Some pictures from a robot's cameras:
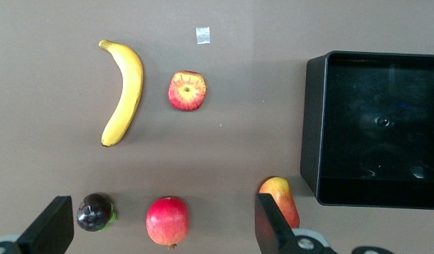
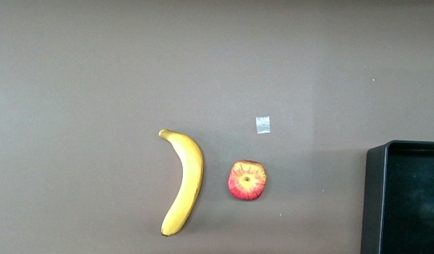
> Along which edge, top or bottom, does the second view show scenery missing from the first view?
top
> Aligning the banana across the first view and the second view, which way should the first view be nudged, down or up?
down
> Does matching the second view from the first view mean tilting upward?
yes
